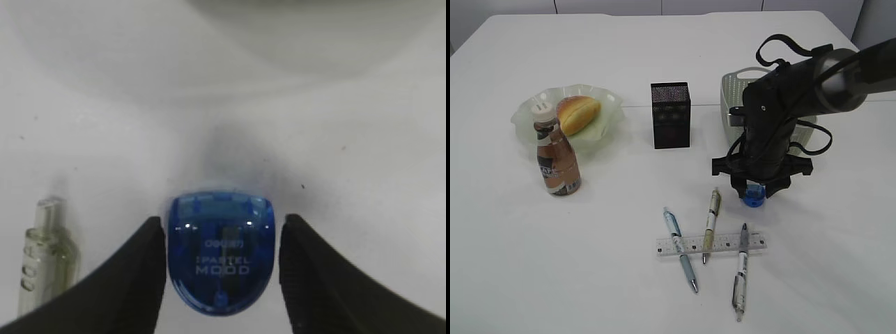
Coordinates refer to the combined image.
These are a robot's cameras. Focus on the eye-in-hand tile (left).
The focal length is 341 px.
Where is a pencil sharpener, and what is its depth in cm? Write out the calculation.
Pixel: (220, 249)
Edge pixels: (220, 190), (220, 316)
Span in pixels = 316 - 190 = 126 px
Real span ≈ 4.3 cm
Distance = focal length × real span / span in pixels = 341 × 4.3 / 126 = 11.6 cm
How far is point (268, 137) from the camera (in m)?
0.13
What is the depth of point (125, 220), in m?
0.13
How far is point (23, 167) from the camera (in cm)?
12.6
